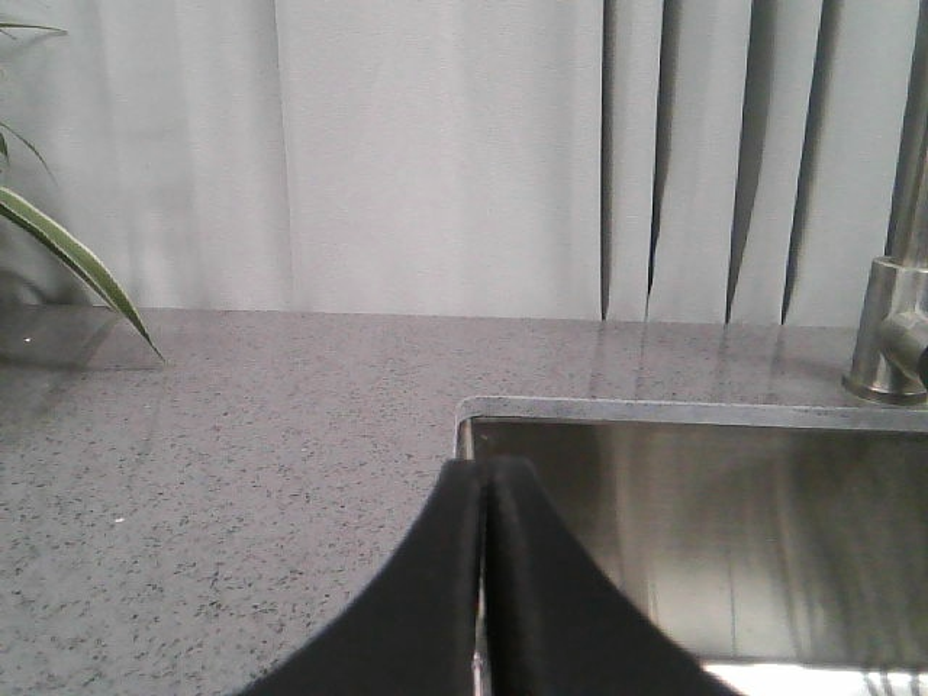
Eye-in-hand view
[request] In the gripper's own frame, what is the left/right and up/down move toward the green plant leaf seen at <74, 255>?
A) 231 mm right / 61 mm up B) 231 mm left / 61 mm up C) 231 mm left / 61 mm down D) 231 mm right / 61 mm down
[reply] C) 231 mm left / 61 mm down
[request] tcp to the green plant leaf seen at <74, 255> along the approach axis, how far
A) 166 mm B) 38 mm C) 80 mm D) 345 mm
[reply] D) 345 mm
